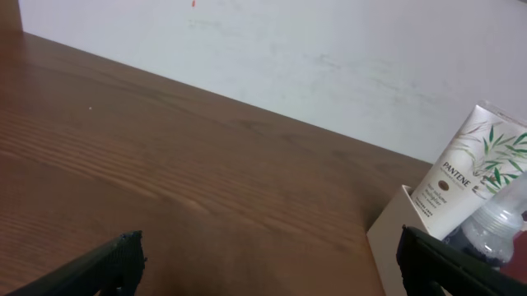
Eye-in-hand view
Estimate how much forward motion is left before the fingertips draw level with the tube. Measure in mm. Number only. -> 145
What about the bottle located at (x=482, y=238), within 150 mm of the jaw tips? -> no
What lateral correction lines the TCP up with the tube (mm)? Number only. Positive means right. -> 202
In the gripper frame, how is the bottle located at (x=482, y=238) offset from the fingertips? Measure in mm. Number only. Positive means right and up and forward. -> [215, -123, 126]
